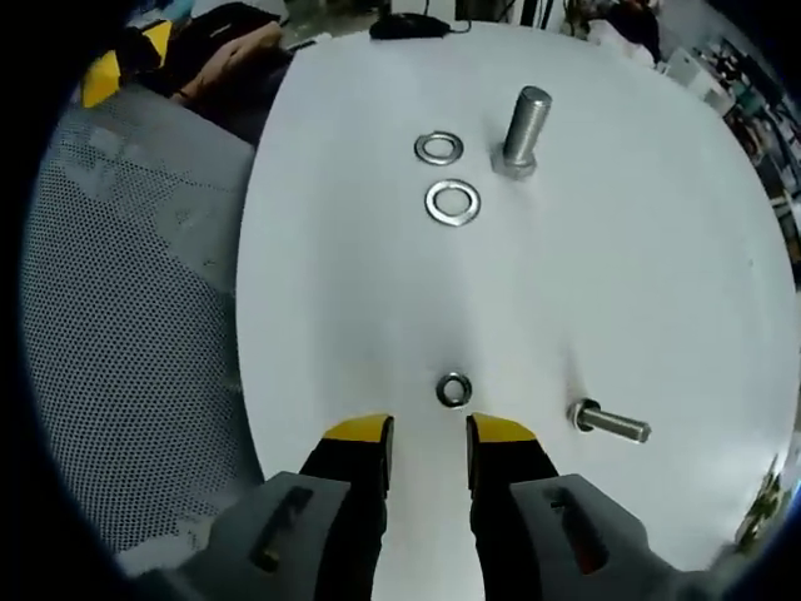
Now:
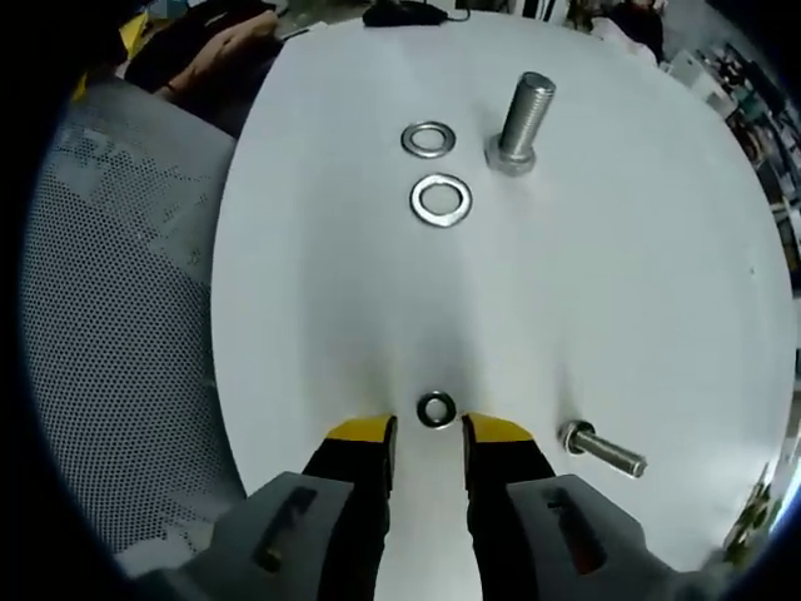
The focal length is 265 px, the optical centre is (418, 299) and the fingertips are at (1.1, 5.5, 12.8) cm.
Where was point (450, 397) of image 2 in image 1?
[468, 379]
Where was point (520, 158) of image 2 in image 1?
[522, 163]
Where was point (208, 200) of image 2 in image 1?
[224, 206]
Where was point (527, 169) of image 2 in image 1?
[529, 173]
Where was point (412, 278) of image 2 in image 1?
[427, 274]
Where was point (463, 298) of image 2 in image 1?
[474, 292]
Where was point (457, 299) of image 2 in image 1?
[468, 294]
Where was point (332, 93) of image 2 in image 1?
[345, 104]
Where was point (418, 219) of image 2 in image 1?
[432, 220]
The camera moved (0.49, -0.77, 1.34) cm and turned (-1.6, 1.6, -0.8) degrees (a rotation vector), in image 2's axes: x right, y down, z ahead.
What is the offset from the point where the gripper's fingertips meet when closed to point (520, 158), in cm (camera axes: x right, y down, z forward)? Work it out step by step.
Match in image 1: (522, 163)
Lens distortion: too large to triangulate
Depth by eye ≈ 13.8 cm
Right of the camera ≈ 6.3 cm
Down from the camera ≈ -8.7 cm
From the fingertips = (right, down, depth) - fingertips = (6.3, -8.7, 13.8) - (1.1, 5.5, 12.8) = (5.2, -14.2, 1.0) cm
If I closed now, would that point be between the fingertips? no
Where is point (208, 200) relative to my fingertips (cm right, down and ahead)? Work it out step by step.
Match in image 1: (224, 206)
Lens distortion: too large to triangulate
Depth by eye ≈ 15.9 cm
Right of the camera ≈ -17.7 cm
Down from the camera ≈ -8.3 cm
From the fingertips = (right, down, depth) - fingertips = (-17.7, -8.3, 15.9) - (1.1, 5.5, 12.8) = (-18.8, -13.8, 3.1) cm
If I closed now, would that point be between the fingertips? no
